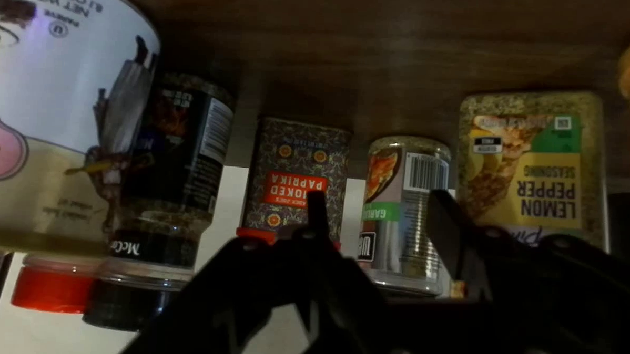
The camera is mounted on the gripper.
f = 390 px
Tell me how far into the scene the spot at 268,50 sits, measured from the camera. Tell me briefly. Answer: Roughly 17.6cm from the viewpoint.
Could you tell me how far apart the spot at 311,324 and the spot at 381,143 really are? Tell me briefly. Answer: Close to 16.9cm.
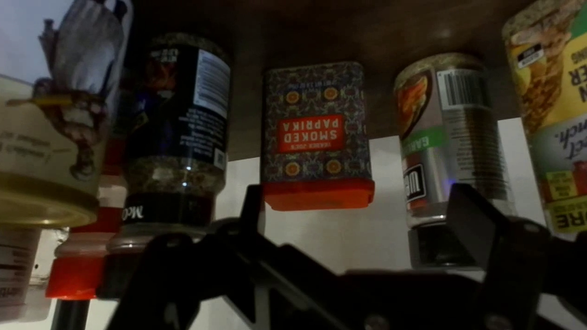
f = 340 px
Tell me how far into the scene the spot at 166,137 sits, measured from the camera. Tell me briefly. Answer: Roughly 16.1cm from the viewpoint.
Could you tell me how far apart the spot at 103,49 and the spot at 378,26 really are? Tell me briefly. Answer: Close to 13.0cm.
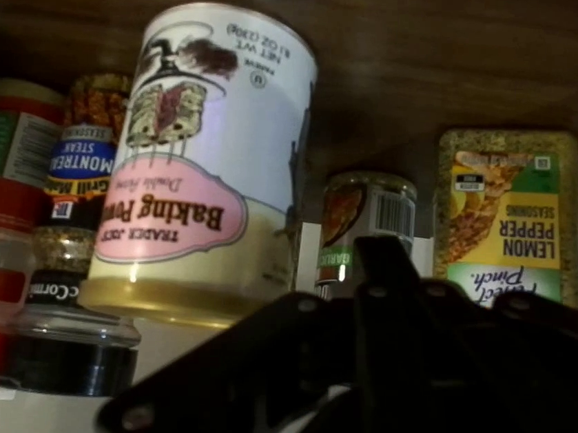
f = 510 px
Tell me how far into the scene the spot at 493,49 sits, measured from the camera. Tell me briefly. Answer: Roughly 17.3cm from the viewpoint.
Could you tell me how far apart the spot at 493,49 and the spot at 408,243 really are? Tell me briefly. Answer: Close to 13.9cm.
